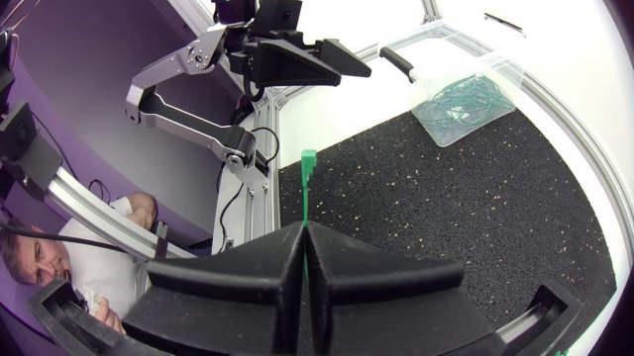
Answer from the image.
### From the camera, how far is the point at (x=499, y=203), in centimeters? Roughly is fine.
26 cm from the camera.

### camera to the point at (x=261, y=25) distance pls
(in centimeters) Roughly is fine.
I'd say 23 cm.

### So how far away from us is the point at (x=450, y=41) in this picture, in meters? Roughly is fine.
Around 0.36 m.

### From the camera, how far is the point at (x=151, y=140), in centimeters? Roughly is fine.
The point at (x=151, y=140) sits about 134 cm away.

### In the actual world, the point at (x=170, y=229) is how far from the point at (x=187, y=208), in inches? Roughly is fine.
Roughly 10 in in a straight line.

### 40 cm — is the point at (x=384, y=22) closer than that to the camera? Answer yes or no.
no

